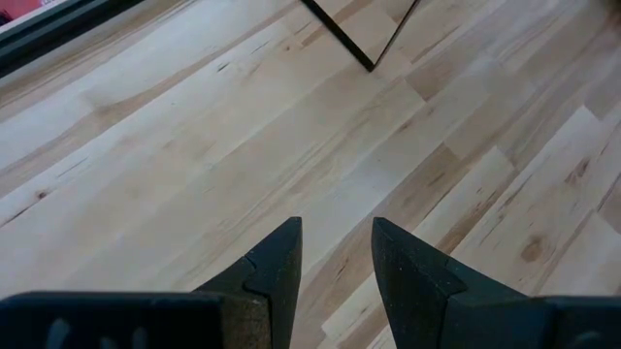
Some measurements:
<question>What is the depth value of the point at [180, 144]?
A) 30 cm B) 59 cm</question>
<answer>A</answer>
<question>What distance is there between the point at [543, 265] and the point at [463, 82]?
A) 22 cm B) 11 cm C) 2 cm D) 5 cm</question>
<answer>A</answer>
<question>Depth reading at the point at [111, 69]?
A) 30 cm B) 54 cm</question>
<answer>A</answer>
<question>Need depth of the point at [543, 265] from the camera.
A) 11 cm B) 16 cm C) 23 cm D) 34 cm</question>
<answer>D</answer>
